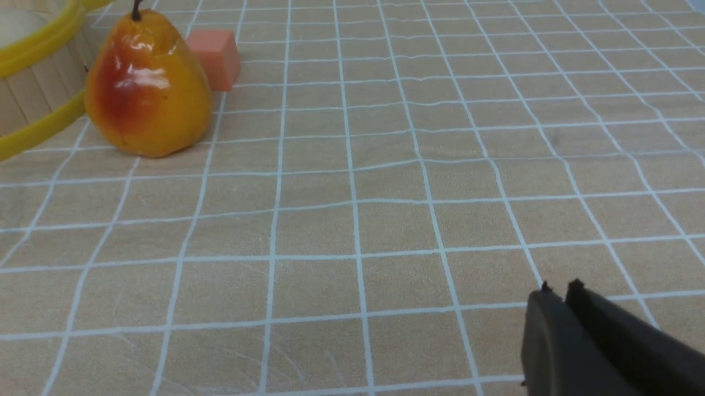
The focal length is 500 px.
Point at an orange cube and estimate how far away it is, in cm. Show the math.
Pixel: (211, 43)
Opposite edges: (205, 29), (234, 83)
Size in the image = √((234 − 205)² + (83 − 29)²) = 61 px
Real size ≈ 4.9 cm
Depth = focal length × real size / size in the image = 500 × 4.9 / 61 = 40.2 cm
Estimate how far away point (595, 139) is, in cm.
36.8
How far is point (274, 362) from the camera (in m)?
0.23
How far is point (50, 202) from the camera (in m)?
0.31
